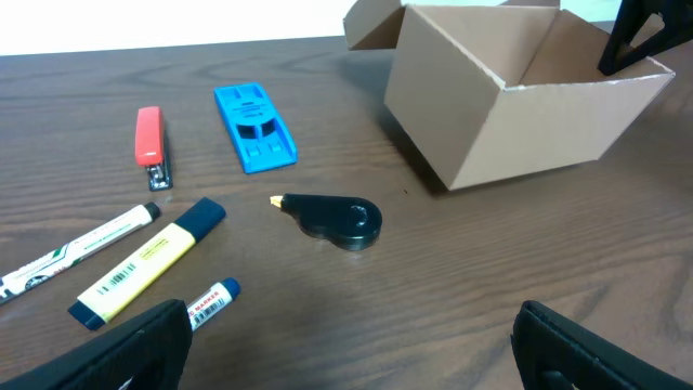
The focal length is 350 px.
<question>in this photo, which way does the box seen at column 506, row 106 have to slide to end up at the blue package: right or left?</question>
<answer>left</answer>
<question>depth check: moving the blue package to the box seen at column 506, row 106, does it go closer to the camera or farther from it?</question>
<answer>closer</answer>
